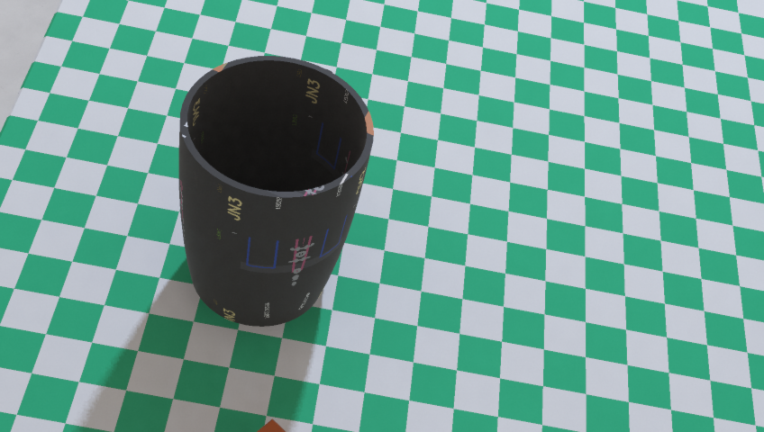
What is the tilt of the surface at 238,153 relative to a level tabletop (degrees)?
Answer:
~86 degrees
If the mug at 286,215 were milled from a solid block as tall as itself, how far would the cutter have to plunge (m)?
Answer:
~0.107 metres
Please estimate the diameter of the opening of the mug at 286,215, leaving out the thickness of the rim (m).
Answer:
~0.080 metres
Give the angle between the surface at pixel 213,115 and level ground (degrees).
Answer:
~89 degrees
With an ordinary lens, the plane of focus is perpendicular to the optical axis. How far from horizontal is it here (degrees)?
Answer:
~40 degrees
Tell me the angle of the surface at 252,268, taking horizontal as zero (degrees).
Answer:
~86 degrees
